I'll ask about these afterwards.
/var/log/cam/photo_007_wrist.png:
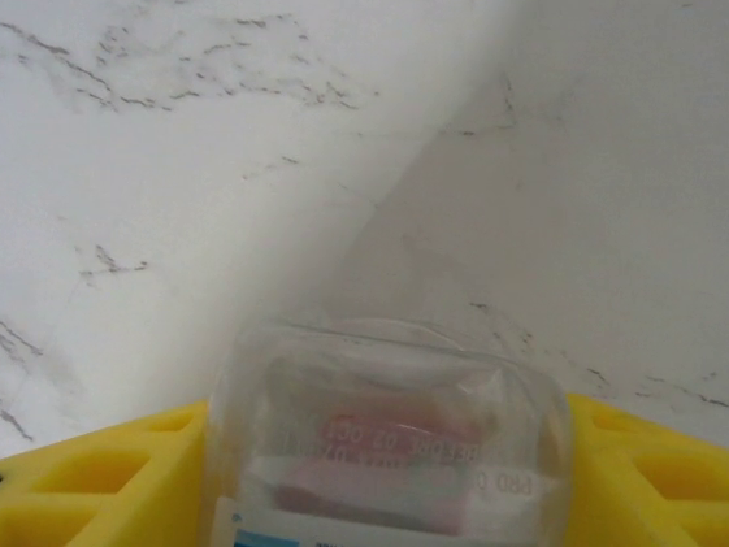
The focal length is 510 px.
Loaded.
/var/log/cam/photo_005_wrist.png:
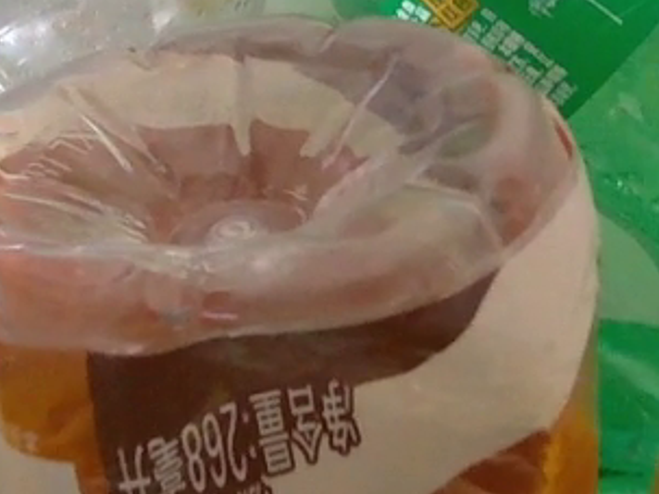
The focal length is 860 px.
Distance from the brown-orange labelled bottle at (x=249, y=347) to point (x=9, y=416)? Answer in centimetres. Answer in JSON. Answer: {"answer_cm": 1.8}
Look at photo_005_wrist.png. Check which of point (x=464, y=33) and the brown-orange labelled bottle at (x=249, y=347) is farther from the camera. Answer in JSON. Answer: {"answer": "point (x=464, y=33)"}
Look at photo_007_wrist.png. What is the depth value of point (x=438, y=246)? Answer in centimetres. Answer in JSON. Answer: {"answer_cm": 11.2}
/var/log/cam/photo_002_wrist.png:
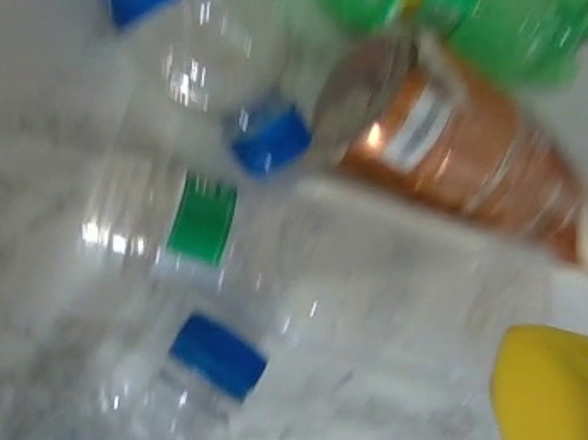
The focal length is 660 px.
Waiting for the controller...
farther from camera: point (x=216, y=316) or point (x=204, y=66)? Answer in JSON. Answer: {"answer": "point (x=216, y=316)"}
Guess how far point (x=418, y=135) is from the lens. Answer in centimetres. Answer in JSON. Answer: {"answer_cm": 23.3}
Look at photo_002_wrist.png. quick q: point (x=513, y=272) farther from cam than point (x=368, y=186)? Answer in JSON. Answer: {"answer": true}
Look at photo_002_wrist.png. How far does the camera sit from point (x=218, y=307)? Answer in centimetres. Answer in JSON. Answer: {"answer_cm": 26.5}
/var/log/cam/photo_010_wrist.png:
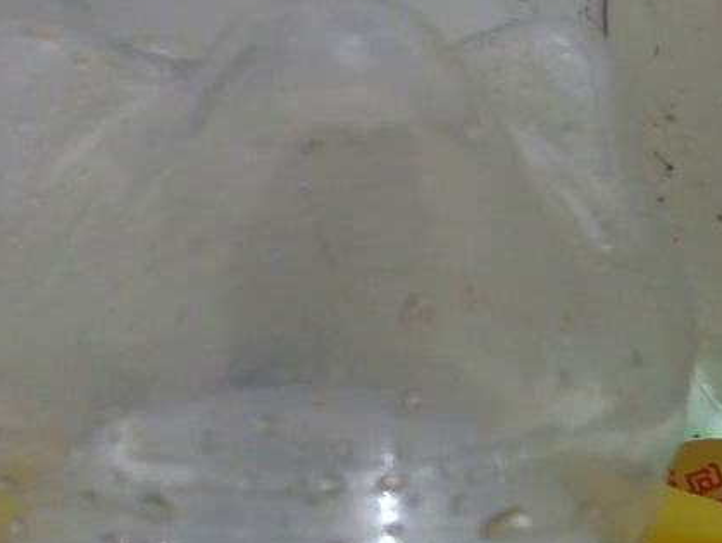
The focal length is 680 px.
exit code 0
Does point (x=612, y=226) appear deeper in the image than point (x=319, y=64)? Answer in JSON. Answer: {"answer": true}
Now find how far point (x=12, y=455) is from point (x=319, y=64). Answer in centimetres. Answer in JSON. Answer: {"answer_cm": 6.2}
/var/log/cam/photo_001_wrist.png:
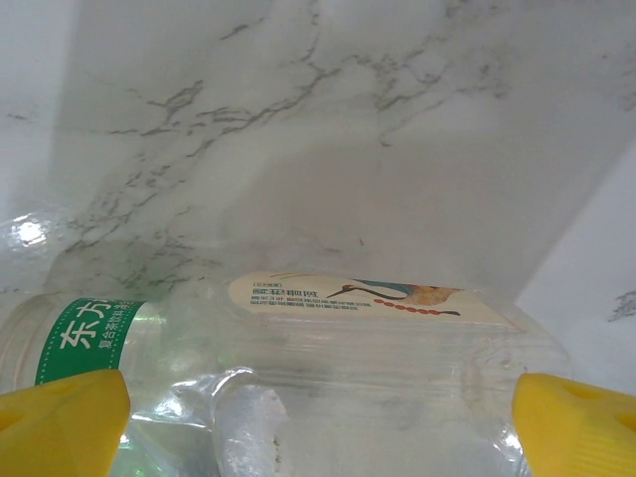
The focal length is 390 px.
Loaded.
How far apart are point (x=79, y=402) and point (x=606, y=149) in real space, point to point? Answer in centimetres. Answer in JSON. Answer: {"answer_cm": 17.7}
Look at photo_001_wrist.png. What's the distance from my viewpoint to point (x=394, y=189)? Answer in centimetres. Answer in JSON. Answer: {"answer_cm": 13.6}
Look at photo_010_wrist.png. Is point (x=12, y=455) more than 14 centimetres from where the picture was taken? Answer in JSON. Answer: {"answer": false}
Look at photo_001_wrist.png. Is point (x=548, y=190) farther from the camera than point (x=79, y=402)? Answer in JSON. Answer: {"answer": true}
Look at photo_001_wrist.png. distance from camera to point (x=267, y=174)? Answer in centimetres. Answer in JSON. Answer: {"answer_cm": 13.0}
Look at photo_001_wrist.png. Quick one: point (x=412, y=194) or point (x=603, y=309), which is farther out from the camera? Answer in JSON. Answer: {"answer": "point (x=603, y=309)"}
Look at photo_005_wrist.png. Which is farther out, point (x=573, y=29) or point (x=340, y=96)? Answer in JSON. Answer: {"answer": "point (x=573, y=29)"}
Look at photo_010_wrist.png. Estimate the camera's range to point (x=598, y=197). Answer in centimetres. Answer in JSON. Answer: {"answer_cm": 11.9}
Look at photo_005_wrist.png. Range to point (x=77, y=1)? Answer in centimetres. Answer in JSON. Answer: {"answer_cm": 12.0}
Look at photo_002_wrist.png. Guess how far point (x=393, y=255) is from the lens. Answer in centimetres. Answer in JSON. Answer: {"answer_cm": 29.8}
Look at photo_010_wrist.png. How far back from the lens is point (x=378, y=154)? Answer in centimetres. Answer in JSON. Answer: {"answer_cm": 9.4}
